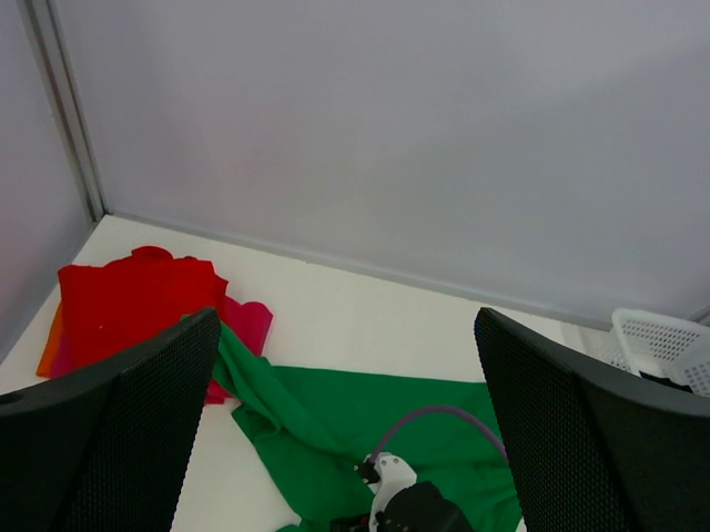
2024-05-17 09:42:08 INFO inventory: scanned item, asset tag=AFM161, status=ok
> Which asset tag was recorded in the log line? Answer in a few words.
AFM161
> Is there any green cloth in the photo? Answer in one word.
Yes
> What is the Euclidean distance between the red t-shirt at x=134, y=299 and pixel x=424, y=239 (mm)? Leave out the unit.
470
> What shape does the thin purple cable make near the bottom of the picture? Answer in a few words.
A curved arc
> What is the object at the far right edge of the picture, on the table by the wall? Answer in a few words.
A white plastic basket
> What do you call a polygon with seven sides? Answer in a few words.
A heptagon
